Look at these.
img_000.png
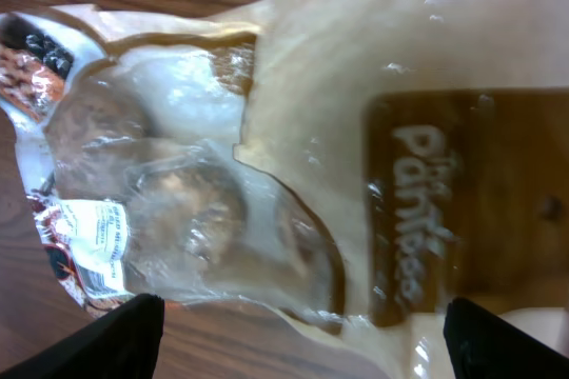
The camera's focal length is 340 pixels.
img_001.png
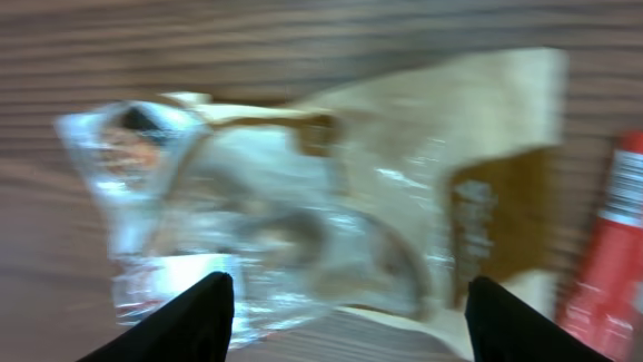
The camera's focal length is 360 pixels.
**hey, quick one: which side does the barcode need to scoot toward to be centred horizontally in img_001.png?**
Left.

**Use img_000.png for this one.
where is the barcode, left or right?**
Left.

